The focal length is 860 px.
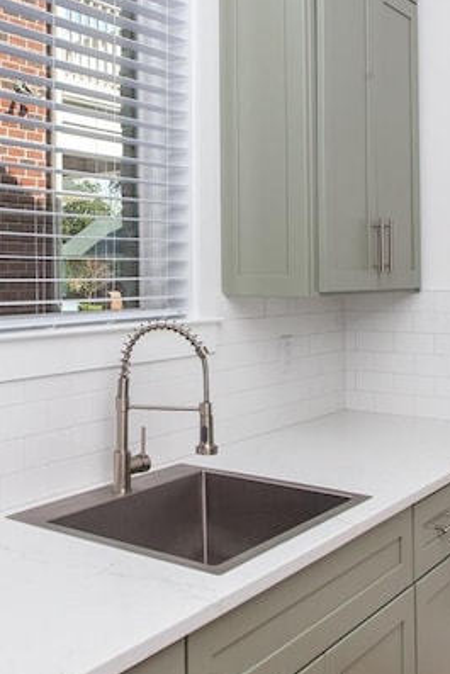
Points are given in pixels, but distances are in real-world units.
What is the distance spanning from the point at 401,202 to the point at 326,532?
151cm

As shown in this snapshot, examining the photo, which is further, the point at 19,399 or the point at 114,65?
the point at 114,65

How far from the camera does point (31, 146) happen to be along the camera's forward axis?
1.96 m

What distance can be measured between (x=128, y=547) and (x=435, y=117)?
2046 mm

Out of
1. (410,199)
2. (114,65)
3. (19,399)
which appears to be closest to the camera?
(19,399)

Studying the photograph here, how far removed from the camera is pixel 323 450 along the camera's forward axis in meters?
2.53

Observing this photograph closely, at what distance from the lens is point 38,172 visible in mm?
2026

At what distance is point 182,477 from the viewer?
221cm

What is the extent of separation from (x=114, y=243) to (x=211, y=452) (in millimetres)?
694

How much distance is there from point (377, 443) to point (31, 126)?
1.39 metres

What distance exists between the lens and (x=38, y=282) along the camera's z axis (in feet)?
6.72

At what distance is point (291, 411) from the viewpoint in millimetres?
2926

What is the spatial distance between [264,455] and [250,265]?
55 cm

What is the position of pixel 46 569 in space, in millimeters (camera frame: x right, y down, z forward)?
(-313, 398, 1523)

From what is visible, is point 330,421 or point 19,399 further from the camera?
point 330,421

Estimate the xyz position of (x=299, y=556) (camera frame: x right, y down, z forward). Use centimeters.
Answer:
(13, 38, 162)

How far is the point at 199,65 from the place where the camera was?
2.47 m

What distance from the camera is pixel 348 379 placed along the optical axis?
3289 mm

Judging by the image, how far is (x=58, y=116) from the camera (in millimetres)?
2072

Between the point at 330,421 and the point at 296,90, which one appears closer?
the point at 296,90

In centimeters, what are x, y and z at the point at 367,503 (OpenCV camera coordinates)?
(30, 35, 197)

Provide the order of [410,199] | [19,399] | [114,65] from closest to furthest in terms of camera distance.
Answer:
1. [19,399]
2. [114,65]
3. [410,199]

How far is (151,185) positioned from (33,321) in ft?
2.04
